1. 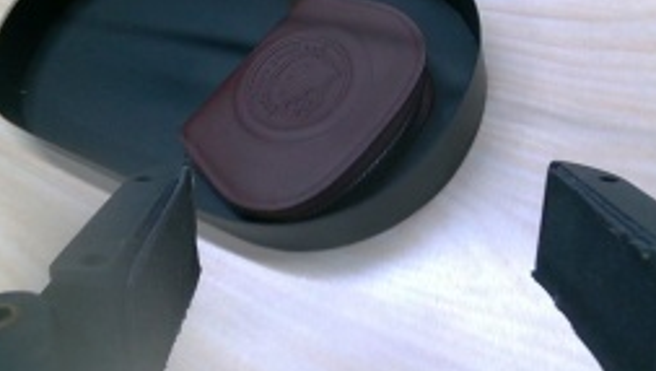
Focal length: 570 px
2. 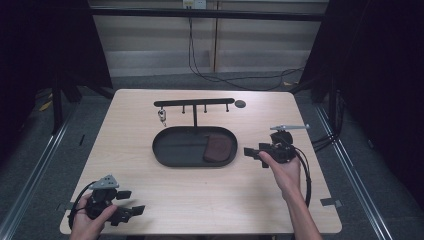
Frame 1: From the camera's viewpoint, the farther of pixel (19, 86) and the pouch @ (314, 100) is pixel (19, 86).
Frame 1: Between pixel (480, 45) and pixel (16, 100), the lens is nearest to pixel (480, 45).
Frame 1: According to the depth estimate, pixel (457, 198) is 22 centimetres from the camera.
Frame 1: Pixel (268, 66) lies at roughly 25 centimetres from the camera.
